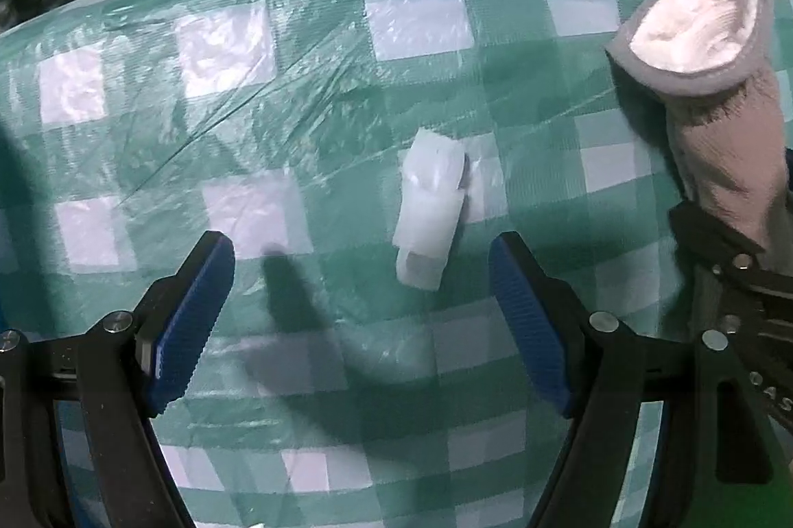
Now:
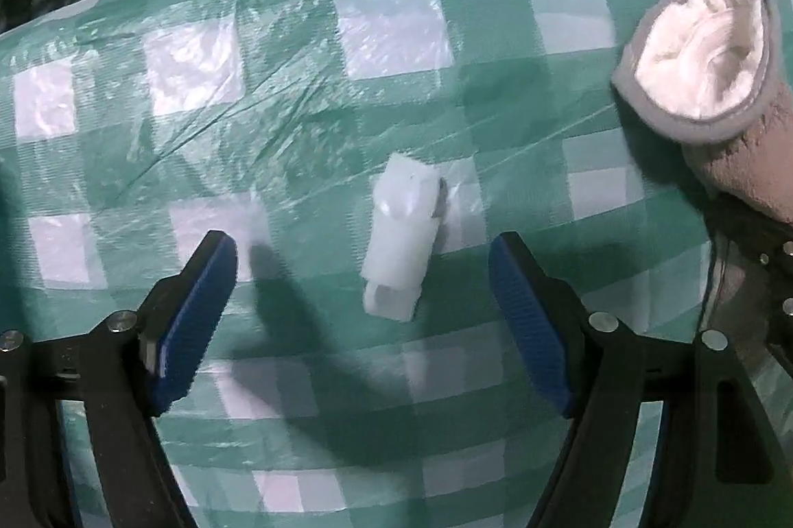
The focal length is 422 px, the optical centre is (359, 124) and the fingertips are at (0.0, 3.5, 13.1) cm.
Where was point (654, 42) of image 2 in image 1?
[650, 22]
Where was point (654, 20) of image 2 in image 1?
[653, 4]
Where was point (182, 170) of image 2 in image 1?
[215, 149]
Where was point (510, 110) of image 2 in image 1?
[525, 89]
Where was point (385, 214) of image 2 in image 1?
[415, 185]
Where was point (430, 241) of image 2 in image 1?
[456, 211]
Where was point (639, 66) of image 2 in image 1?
[634, 40]
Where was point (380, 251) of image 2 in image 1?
[410, 220]
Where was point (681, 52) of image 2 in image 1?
[677, 35]
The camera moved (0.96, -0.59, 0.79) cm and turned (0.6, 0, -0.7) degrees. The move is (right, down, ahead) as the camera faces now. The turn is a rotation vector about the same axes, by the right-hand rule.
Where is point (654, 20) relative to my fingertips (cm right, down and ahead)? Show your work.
In image 1: (653, 4)
Lens distortion: too large to triangulate
Depth: about 12.7 cm
Right of the camera: about 11.1 cm
Down from the camera: about -3.9 cm
From the fingertips = (right, down, depth) - fingertips = (11.1, -3.9, 12.7) - (0.0, 3.5, 13.1) = (11.1, -7.4, -0.4) cm
Between the fingers? no
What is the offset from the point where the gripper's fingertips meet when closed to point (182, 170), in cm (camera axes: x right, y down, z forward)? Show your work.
In image 1: (215, 149)
Lens distortion: too large to triangulate
Depth: about 13.3 cm
Right of the camera: about -6.0 cm
Down from the camera: about 1.6 cm
From the fingertips = (right, down, depth) - fingertips = (-6.0, 1.6, 13.3) - (0.0, 3.5, 13.1) = (-6.0, -1.9, 0.2) cm
Between the fingers? no
